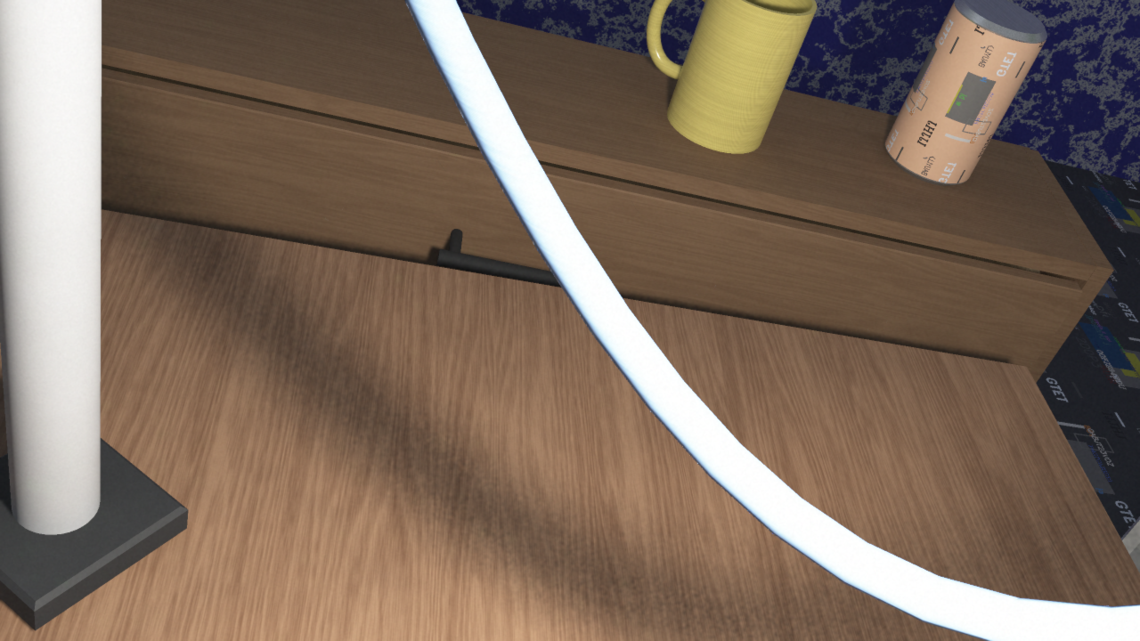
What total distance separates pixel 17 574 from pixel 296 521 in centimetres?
10.4

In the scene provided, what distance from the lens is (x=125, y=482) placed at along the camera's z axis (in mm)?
435

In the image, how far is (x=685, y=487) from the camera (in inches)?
20.96

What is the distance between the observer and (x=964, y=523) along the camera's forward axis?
563mm

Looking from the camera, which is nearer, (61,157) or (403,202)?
(61,157)

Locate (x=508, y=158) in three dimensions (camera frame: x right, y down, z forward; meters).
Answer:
(-0.012, -0.032, 0.228)

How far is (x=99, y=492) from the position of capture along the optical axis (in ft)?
1.376

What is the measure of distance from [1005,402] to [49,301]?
1.678ft

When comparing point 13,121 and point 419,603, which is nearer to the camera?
point 13,121

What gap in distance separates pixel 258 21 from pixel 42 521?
44.2 cm

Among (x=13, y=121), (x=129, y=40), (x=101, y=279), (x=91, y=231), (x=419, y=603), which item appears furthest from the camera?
(x=129, y=40)

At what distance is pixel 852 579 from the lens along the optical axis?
22.2cm

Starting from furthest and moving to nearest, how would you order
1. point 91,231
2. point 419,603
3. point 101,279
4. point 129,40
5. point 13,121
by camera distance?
point 129,40
point 101,279
point 419,603
point 91,231
point 13,121

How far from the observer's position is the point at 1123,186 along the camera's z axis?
2.644m

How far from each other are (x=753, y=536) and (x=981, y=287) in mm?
356

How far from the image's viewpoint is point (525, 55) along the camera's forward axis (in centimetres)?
81.7

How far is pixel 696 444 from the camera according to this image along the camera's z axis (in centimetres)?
23.0

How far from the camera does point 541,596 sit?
0.463 meters

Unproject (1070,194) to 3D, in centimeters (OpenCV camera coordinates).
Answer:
(111.2, -28.0, 253.6)

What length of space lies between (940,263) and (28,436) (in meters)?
0.591

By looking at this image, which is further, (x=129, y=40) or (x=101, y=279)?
(x=129, y=40)

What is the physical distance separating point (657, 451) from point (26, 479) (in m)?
0.276

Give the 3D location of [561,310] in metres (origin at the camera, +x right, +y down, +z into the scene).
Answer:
(-0.005, -0.005, 0.612)
